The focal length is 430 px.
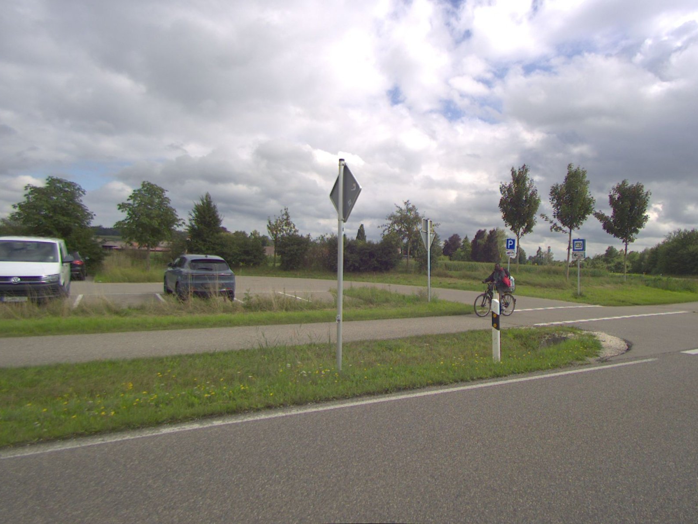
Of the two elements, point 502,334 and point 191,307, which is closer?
point 502,334

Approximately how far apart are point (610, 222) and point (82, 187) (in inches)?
1382

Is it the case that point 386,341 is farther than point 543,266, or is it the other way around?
point 543,266

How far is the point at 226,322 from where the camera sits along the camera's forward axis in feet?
35.6

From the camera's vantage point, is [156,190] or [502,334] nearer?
[502,334]

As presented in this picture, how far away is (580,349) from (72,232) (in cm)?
2746

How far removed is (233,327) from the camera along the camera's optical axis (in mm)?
9975

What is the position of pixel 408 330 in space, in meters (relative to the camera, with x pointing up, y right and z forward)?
(-1.54, 1.39, 9.94)

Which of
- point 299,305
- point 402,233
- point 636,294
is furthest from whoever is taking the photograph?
point 402,233

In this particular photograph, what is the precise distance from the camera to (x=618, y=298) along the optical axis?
2009cm

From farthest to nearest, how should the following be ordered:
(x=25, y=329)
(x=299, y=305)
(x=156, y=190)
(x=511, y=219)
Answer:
(x=511, y=219), (x=156, y=190), (x=299, y=305), (x=25, y=329)

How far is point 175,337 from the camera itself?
8.76 meters

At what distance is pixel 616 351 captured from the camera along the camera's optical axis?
7.62 metres

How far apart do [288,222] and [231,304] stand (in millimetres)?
22071

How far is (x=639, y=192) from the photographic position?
27952mm

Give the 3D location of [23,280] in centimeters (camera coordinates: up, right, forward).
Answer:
(-47, -841, 1167)

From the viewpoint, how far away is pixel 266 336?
9.16 meters

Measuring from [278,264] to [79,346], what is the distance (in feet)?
89.9

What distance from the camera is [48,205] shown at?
25.6 meters

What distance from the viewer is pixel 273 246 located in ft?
113

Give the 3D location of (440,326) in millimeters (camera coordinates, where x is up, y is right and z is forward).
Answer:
(-1579, 2343, 10838)

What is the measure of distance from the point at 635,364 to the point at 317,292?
13.5m

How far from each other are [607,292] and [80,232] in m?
29.9
